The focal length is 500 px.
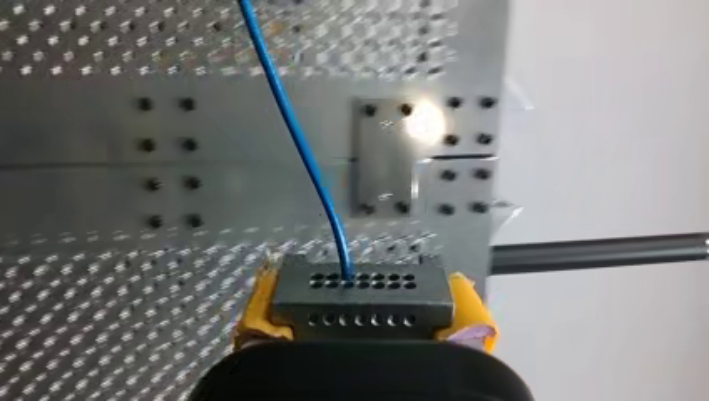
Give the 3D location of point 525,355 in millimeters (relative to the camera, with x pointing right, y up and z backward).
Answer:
(167, -139, -499)

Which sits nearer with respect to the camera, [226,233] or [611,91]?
[226,233]

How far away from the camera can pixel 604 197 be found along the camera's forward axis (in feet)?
1.568

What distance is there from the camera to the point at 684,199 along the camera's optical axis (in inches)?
19.26

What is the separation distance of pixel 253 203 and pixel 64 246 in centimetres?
14.8

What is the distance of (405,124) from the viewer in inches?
16.20

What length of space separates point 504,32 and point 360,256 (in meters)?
0.220

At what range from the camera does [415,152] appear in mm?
419

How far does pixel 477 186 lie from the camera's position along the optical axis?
43.9 cm

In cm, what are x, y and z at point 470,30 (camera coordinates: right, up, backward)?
(9.2, 14.8, -40.6)

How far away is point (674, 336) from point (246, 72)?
50.2 centimetres

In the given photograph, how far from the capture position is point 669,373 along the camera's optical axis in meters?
0.541

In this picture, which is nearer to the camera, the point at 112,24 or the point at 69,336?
the point at 112,24

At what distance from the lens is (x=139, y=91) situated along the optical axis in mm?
375

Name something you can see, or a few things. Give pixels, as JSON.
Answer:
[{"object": "grey connector", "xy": [362, 294]}]

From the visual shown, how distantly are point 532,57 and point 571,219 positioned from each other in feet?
0.512

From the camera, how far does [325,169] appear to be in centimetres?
41.3

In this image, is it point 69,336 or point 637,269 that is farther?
point 637,269
